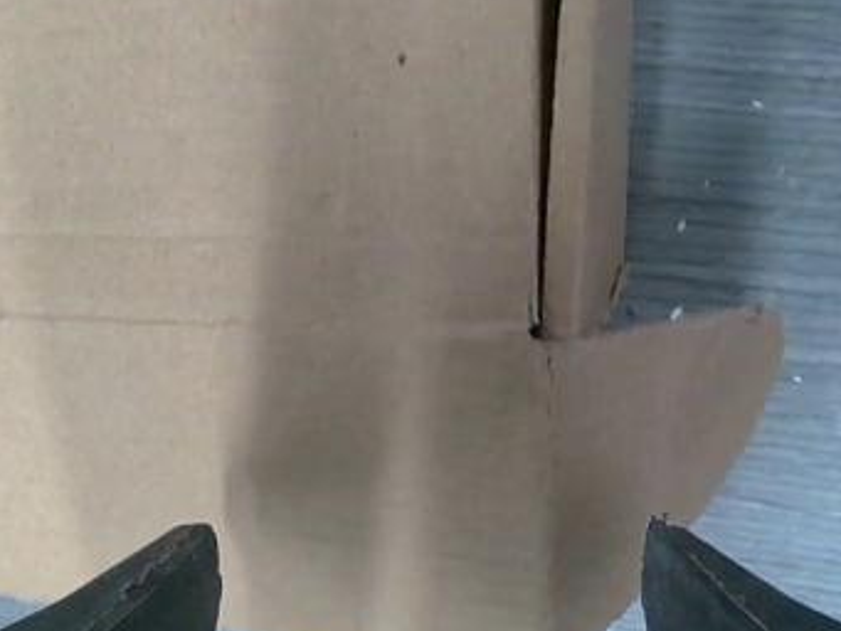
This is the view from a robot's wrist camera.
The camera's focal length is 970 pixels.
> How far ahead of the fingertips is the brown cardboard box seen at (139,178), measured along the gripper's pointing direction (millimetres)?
45 millimeters
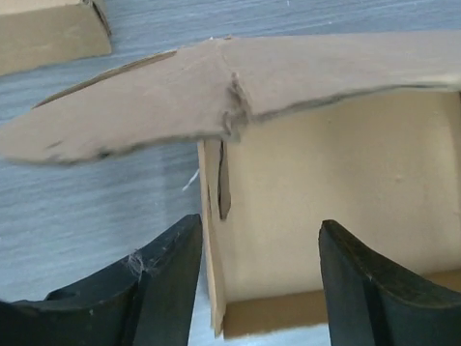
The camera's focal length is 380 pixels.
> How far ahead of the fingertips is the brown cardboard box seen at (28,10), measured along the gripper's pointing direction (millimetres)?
163 millimeters
